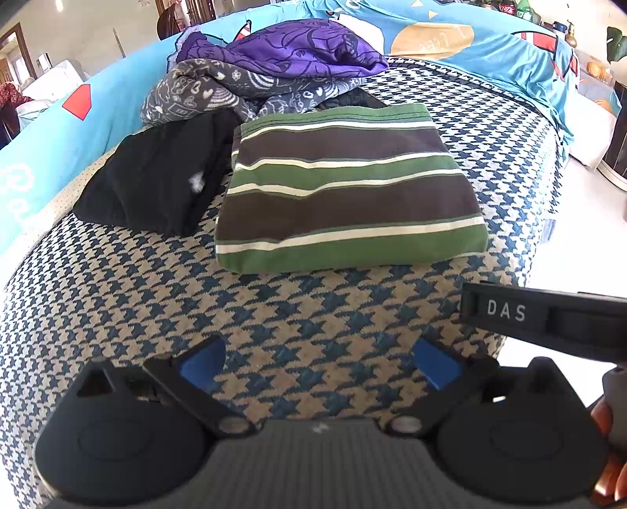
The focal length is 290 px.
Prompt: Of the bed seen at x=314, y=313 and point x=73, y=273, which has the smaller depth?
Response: bed seen at x=314, y=313

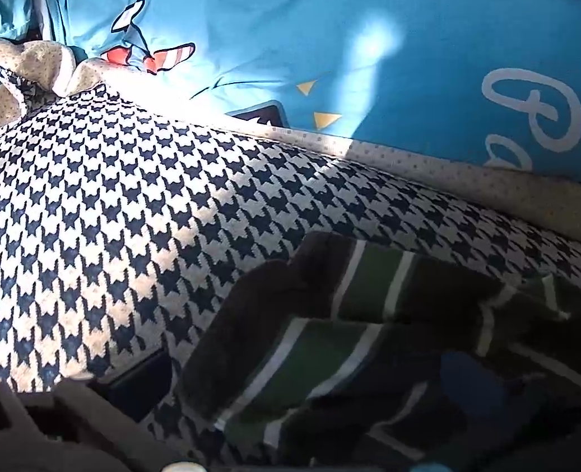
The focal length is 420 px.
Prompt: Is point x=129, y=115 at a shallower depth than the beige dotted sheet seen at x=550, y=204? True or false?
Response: False.

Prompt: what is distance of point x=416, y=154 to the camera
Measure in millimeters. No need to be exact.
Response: 302

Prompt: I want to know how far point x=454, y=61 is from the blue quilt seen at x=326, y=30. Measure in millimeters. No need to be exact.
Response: 106

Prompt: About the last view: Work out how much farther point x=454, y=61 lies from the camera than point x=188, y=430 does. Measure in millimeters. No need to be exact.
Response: 105

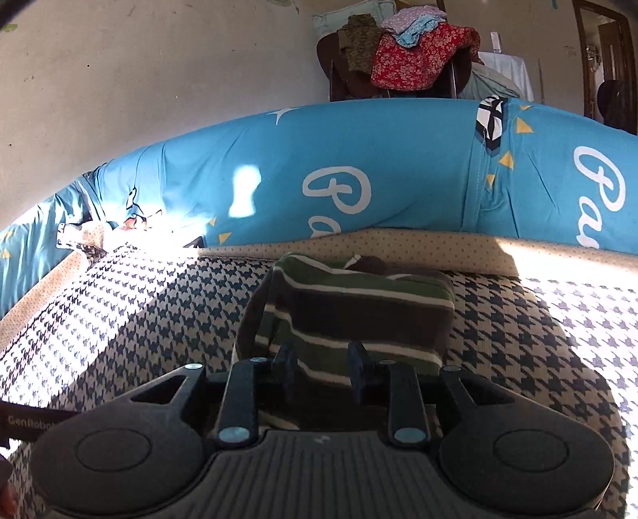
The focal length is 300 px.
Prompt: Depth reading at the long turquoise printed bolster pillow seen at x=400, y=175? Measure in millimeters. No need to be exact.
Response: 304

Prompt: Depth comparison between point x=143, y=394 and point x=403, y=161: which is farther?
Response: point x=403, y=161

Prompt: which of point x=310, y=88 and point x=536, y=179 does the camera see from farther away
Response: point x=310, y=88

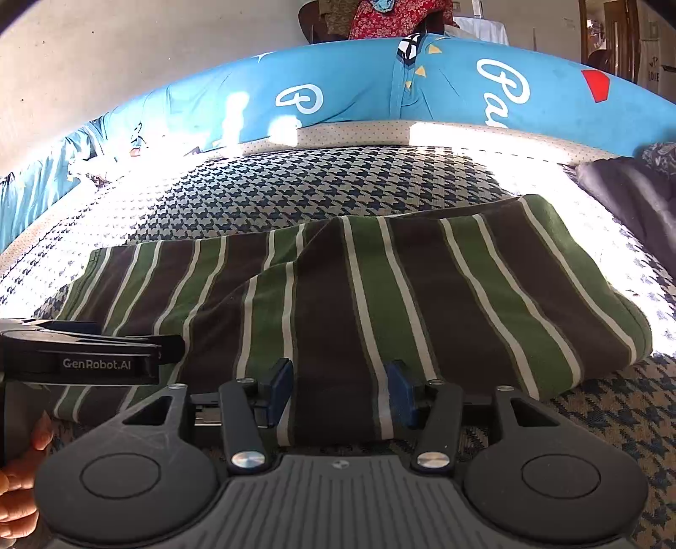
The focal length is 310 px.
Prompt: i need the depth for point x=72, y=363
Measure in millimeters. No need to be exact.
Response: 99

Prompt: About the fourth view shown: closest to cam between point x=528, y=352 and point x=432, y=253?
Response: point x=528, y=352

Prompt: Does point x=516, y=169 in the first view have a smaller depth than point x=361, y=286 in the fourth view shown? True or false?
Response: False.

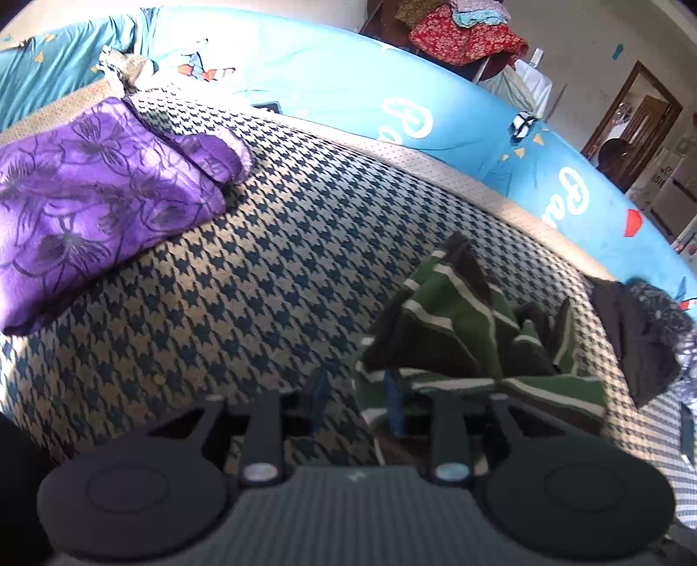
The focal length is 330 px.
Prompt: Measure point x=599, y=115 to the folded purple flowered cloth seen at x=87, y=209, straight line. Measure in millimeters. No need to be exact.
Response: 4539

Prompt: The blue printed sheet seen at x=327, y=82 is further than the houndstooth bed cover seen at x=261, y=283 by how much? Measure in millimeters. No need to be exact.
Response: 157

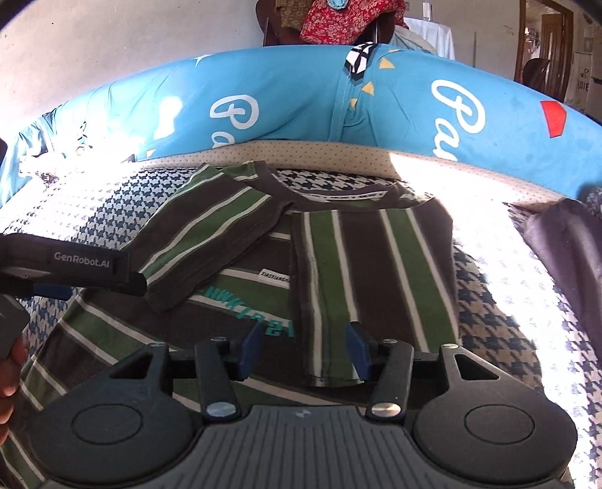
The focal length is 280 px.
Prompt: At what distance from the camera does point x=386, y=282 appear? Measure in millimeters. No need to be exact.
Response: 224

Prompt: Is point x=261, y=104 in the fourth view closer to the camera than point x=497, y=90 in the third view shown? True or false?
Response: True.

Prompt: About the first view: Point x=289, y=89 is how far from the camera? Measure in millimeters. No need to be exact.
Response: 330

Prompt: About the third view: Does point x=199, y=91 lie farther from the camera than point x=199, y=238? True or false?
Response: True.

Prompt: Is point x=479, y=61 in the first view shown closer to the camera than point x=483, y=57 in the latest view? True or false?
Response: True.

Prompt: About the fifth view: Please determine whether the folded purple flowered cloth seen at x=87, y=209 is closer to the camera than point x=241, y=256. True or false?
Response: True.

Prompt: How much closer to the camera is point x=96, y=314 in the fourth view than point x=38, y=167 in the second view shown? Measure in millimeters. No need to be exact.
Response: 84

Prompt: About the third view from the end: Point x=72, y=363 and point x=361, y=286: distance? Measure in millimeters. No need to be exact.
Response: 175

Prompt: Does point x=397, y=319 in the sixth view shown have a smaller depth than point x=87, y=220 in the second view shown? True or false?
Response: True.

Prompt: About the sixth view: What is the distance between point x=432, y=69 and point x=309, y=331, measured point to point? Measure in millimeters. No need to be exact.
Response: 361

